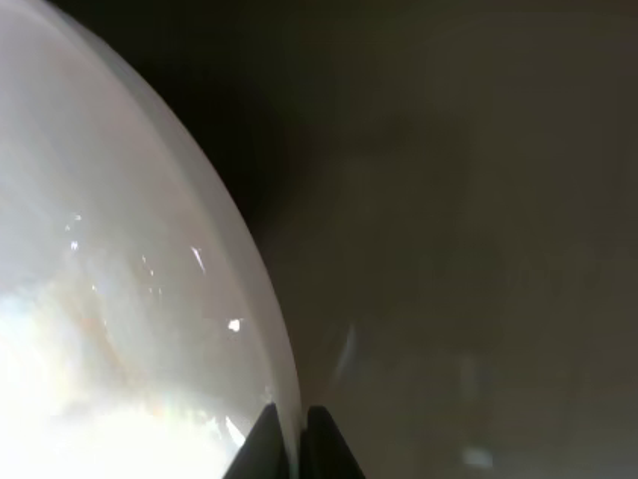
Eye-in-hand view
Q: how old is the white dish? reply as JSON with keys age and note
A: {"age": null, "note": "can't tell from a photo"}
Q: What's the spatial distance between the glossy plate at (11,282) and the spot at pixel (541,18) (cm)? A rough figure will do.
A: Straight line: 14cm.
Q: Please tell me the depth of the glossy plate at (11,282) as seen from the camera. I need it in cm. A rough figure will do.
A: About 11cm from the camera.
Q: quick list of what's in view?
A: Shiny white rounded dish, dark brownish surface, black gripper tips.
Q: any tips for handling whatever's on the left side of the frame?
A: Grip the rim gently; it looks smooth and slippery.
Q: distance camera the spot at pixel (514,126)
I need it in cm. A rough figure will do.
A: It's 12cm away.
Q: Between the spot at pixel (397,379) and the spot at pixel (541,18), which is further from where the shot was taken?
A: The spot at pixel (397,379) sits farther back.
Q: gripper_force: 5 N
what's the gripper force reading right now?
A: 5 N
